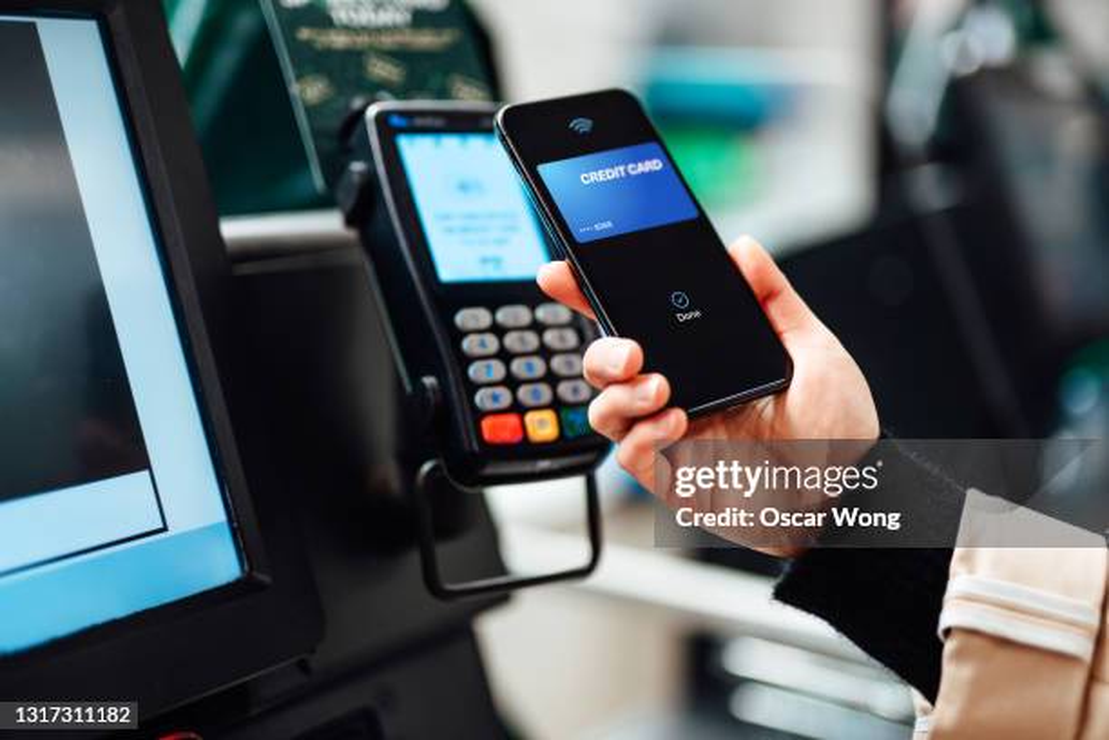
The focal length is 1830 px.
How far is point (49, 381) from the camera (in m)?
0.63
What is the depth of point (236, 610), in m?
0.66
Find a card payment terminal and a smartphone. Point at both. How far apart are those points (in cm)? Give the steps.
Card payment terminal: at (470, 294), depth: about 75.3 cm
Smartphone: at (646, 245), depth: about 72.3 cm
Difference across the image: about 7.3 cm
Depth difference = 75.3 - 72.3 = 3.0 cm
Straight-line distance = sqrt(difference across the image^2 + depth difference^2) = sqrt(7.3^2 + 3.0^2) = 7.9 cm
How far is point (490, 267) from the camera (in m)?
0.77
